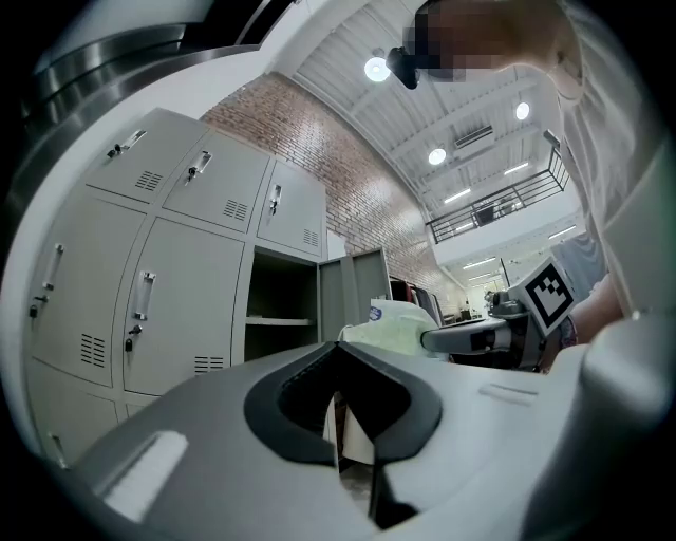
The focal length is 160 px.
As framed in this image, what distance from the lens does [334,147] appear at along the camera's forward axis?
1.99m

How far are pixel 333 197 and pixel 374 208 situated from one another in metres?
0.87

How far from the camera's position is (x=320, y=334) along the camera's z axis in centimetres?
51.7

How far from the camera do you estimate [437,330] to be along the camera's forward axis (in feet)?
0.57

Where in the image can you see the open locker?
(280,316)

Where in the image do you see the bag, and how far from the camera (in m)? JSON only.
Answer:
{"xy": [397, 323], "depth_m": 0.201}

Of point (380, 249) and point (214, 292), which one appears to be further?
point (380, 249)

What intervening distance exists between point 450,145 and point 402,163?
1501mm

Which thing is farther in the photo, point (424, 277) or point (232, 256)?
point (424, 277)

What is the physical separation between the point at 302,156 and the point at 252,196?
4.285ft

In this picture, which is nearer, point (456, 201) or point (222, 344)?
point (222, 344)

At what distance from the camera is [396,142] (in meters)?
3.43

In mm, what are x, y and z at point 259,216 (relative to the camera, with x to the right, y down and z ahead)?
(-264, -175, 486)

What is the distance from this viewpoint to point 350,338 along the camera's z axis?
0.21 m

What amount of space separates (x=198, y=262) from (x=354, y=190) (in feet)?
6.55

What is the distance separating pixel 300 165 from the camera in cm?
136.5

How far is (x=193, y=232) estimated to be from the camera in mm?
327

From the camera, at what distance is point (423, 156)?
3710 mm

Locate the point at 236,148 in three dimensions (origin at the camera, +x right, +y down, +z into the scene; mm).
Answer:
(-400, -470, 471)
